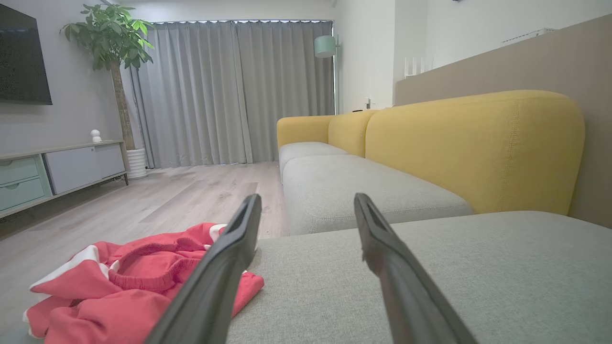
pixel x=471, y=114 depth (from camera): 79.7 centimetres
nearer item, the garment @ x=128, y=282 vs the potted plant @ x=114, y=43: the garment
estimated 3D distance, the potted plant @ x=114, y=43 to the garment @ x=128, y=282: 331.9 centimetres
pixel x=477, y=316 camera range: 25.4 centimetres
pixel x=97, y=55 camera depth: 244.6 centimetres
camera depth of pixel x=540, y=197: 69.8 centimetres
